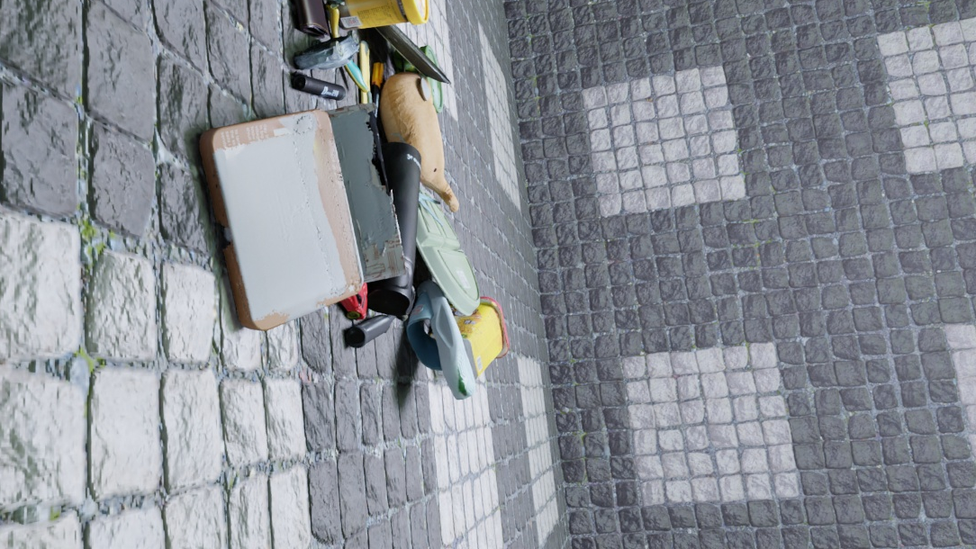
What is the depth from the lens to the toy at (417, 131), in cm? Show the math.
Edge pixels: (417, 74), (451, 211)
Physical size across the view ≈ 21.4 cm
Apparent size = √((451 - 417)² + (211 - 74)²) = 141 px
Focal length ≈ 830 px
Depth = focal length · physical size / apparent size = 830 · 21.4 / 141 = 126.0 cm
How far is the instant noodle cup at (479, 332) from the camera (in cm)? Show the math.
Edge pixels: (482, 297), (504, 357)
Physical size across the view ≈ 10.5 cm
Apparent size = √((504 - 482)² + (357 - 297)²) = 64 px
Depth = focal length · physical size / apparent size = 830 · 10.5 / 64 = 136.2 cm
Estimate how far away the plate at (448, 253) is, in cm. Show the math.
Edge pixels: (419, 195), (475, 310)
Physical size across the view ≈ 20.2 cm
Apparent size = √((475 - 419)² + (310 - 195)²) = 128 px
Depth = focal length · physical size / apparent size = 830 · 20.2 / 128 = 131.0 cm
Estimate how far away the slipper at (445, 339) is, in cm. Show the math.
Edge pixels: (418, 288), (467, 398)
Physical size across the view ≈ 17.6 cm
Apparent size = √((467 - 418)² + (398 - 288)²) = 120 px
Depth = focal length · physical size / apparent size = 830 · 17.6 / 120 = 121.7 cm
